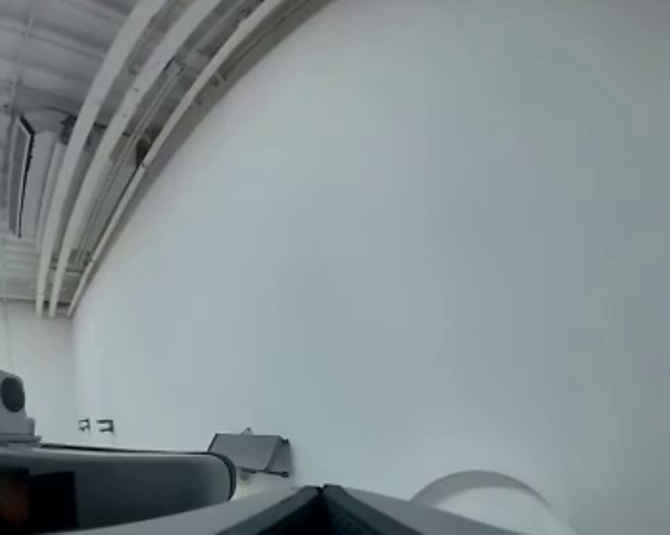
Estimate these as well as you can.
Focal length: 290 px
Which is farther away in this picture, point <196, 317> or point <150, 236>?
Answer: point <150, 236>
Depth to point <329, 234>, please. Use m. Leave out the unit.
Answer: 0.706
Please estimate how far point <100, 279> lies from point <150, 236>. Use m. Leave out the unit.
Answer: 1.202
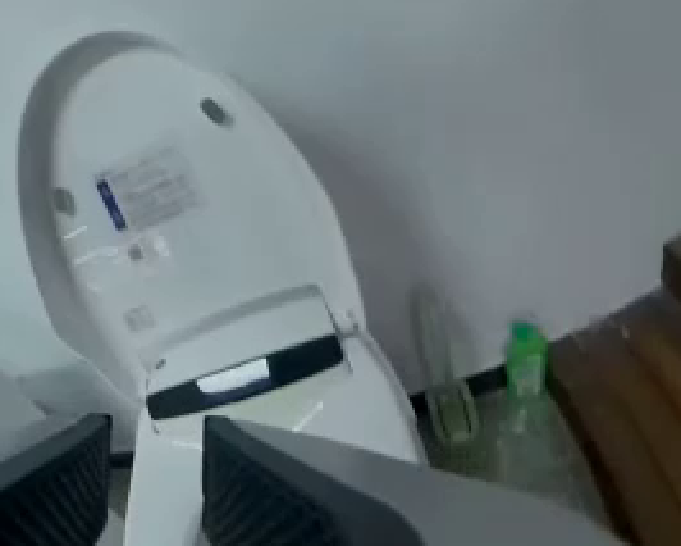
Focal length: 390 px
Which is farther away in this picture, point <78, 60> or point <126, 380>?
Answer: point <126, 380>
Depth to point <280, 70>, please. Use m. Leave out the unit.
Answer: 0.514
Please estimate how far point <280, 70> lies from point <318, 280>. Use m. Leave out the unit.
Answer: 0.305
